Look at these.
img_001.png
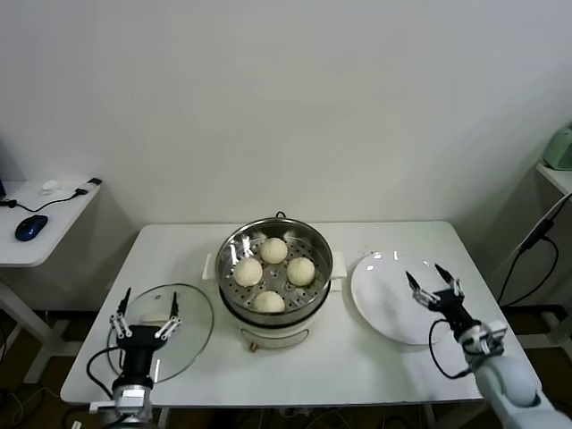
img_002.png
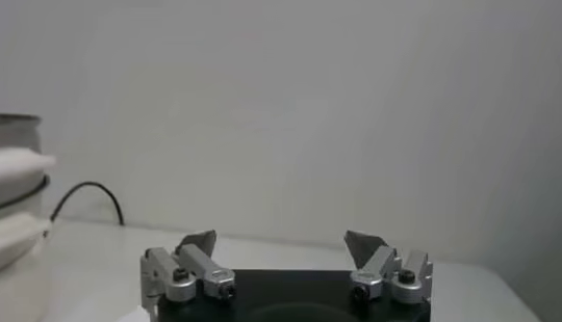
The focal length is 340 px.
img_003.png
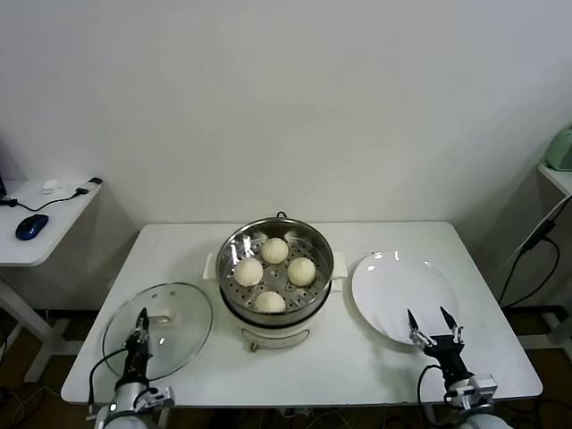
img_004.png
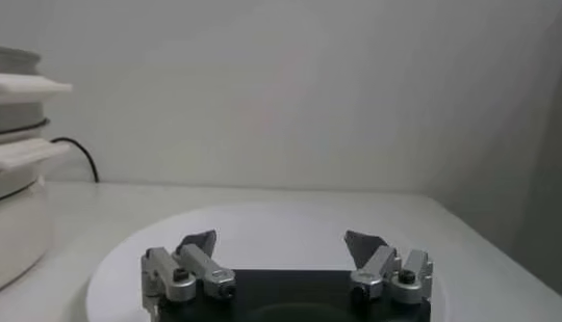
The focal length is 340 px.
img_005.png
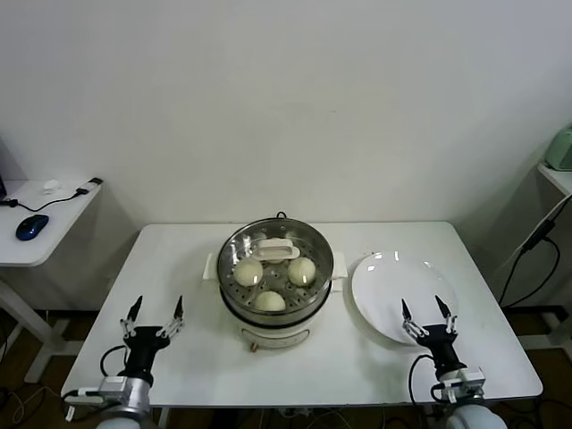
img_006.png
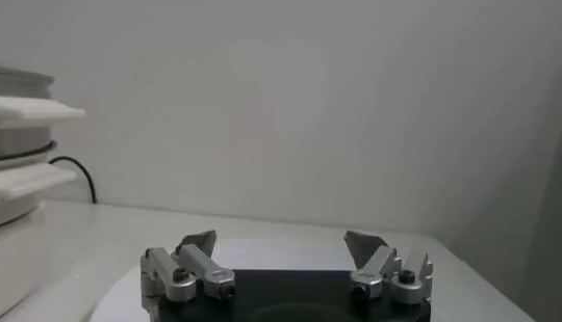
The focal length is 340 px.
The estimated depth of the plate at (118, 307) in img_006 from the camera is 0.291 meters.
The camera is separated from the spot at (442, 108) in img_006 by 0.596 meters.
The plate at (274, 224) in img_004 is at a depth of 0.457 meters.
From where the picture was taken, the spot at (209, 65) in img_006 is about 0.579 meters away.
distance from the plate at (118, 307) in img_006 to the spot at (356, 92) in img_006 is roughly 0.471 meters
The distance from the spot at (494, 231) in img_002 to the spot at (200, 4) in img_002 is 0.564 meters.
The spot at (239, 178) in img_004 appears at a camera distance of 0.633 meters.
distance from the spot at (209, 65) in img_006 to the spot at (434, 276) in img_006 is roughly 0.474 meters
